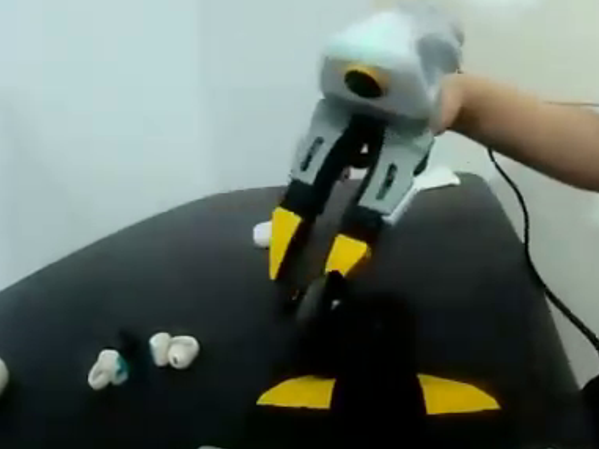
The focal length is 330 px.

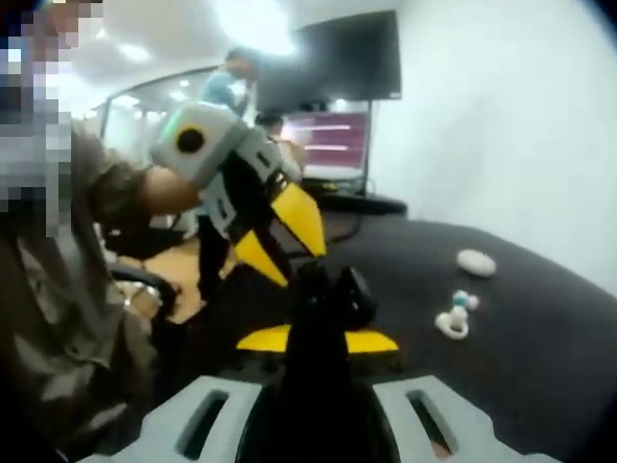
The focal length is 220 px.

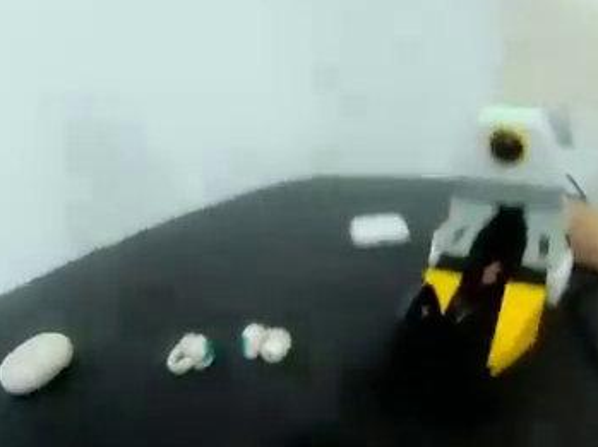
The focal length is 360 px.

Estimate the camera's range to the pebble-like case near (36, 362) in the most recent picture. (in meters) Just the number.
0.18

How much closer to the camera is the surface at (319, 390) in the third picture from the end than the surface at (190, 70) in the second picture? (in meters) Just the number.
2.18

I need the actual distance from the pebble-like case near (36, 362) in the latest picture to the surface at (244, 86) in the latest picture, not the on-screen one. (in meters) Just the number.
0.73

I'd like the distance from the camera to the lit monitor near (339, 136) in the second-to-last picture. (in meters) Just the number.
0.72

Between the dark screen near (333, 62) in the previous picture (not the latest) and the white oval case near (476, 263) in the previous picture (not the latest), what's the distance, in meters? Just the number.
0.76

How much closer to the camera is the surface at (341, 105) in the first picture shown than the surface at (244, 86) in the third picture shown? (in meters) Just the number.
0.57

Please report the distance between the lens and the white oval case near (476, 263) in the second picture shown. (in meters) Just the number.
0.23

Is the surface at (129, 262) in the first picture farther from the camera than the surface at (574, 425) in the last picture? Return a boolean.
true

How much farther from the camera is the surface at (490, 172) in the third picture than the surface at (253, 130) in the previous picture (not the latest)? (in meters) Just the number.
0.04

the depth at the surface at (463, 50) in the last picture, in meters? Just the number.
0.61

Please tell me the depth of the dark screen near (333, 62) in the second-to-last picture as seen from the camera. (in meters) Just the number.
0.61

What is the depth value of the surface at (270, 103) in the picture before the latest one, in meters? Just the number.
0.82

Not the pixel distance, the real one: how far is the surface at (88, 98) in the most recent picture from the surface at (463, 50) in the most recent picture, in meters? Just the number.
0.69

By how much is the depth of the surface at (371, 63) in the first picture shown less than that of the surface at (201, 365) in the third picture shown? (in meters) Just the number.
0.04

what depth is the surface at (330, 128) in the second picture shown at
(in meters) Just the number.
0.74

